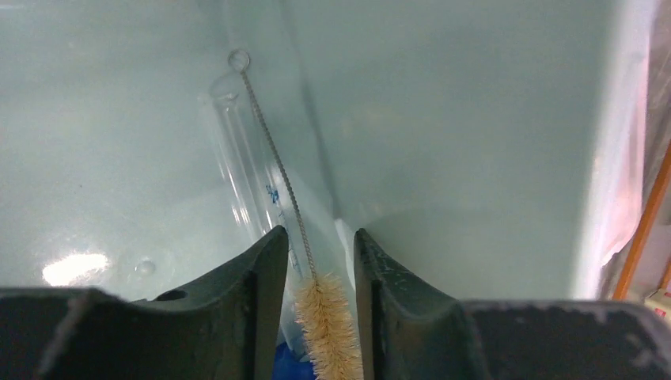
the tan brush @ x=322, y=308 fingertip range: 0.042 m
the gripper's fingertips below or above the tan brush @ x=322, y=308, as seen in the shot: above
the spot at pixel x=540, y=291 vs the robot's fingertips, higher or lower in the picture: lower
